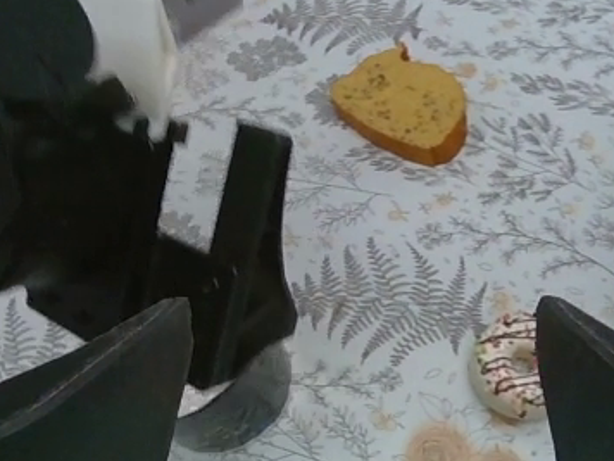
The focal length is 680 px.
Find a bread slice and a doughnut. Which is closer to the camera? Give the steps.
Bread slice: at (407, 106), depth ≈ 56.1 cm
Doughnut: at (502, 373), depth ≈ 43.7 cm
Comparison: 43.7 < 56.1
Closer to the camera: doughnut
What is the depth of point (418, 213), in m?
0.538
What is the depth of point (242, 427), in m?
0.425
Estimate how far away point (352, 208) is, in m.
0.545
